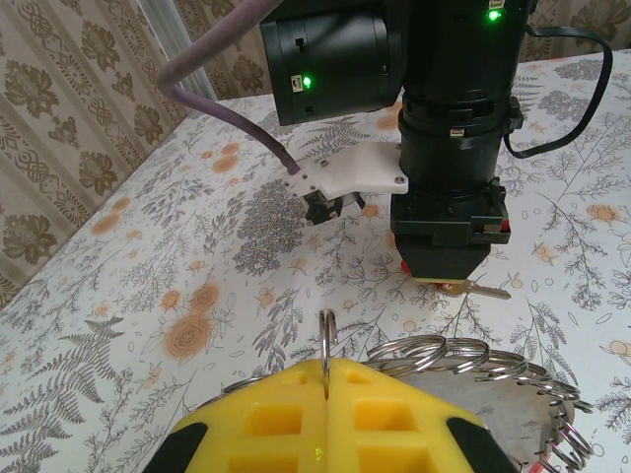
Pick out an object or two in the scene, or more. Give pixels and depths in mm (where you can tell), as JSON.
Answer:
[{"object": "keyring", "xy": [462, 355]}, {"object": "counter", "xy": [197, 256], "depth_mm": 420}]

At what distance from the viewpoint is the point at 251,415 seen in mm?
71

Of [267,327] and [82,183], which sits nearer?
[267,327]

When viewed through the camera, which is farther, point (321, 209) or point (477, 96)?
point (321, 209)

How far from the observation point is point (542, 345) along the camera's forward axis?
0.846ft

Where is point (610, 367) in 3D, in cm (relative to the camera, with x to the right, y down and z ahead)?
(18.3, 8.1, 23.8)

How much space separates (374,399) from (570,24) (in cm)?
66.1

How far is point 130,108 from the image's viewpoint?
2.135 feet

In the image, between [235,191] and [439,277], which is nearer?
[439,277]

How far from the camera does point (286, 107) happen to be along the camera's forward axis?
0.177 m

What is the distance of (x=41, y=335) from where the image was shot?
395 millimetres

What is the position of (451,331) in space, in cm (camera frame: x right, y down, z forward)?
(9.8, 7.0, 28.3)

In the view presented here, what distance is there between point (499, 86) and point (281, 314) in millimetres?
239

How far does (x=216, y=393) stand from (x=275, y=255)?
0.143 m

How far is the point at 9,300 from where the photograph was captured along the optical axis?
48.1cm

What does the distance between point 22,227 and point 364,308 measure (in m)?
0.468

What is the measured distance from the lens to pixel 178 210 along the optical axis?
0.497m

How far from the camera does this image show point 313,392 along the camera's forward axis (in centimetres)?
7.4
